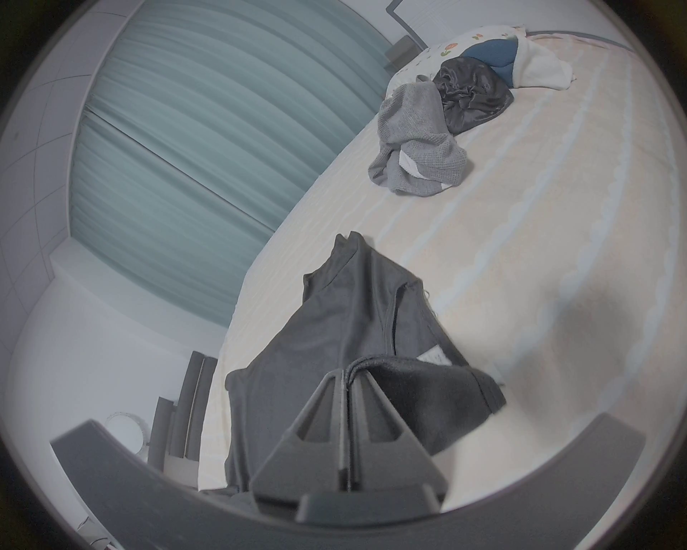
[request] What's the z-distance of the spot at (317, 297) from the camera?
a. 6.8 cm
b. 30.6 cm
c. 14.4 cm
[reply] b
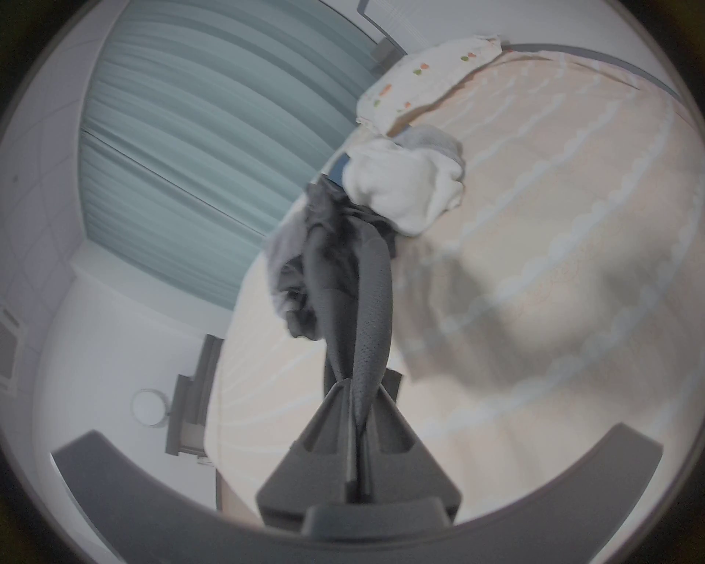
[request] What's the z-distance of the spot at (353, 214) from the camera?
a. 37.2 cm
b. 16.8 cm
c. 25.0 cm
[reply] c
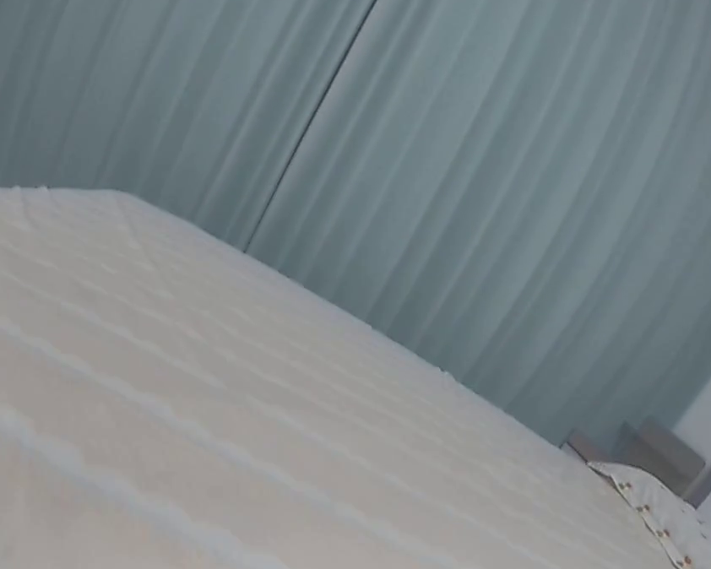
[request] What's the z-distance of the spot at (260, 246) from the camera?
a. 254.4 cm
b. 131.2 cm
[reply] b
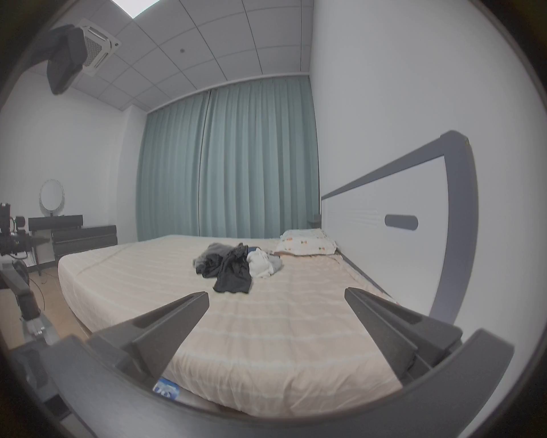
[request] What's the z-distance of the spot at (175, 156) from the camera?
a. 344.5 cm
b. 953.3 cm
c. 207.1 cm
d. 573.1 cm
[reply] c
